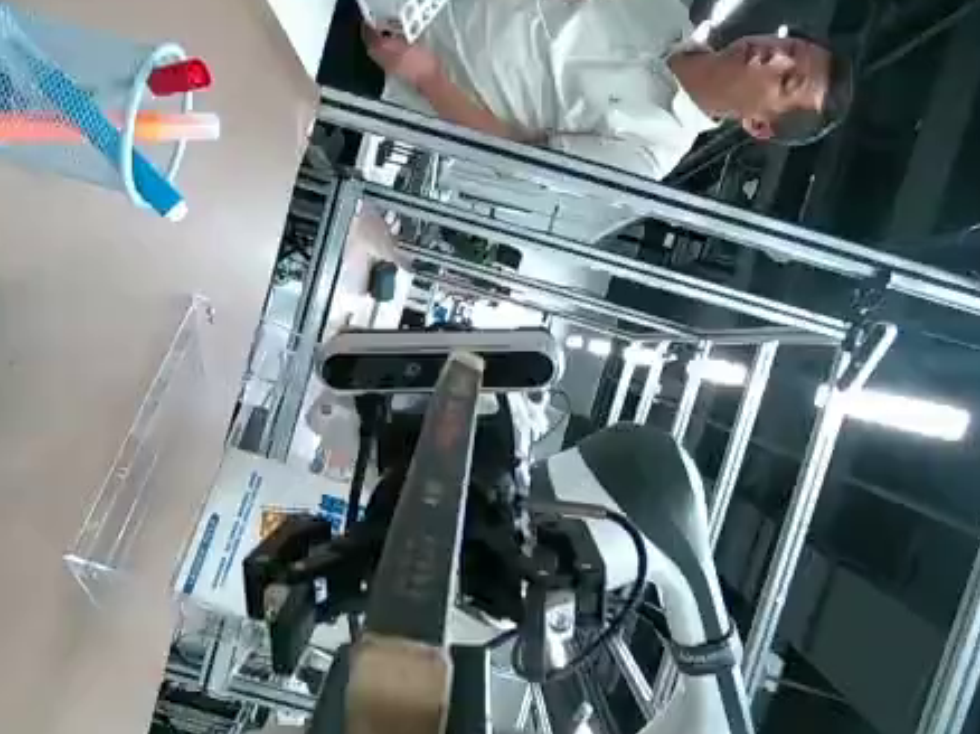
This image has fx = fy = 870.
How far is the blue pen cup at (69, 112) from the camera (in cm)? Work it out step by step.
Physical size ≈ 7.9 cm
Endpoints: (55, 171), (90, 30)
Size in pixels = √((90 - 55)² + (171 - 30)²) = 145 px
Depth = focal length · physical size / size in pixels = 870 · 7.9 / 145 = 47.4 cm
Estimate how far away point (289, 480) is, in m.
0.933
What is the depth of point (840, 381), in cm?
133.8
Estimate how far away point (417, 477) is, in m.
0.176
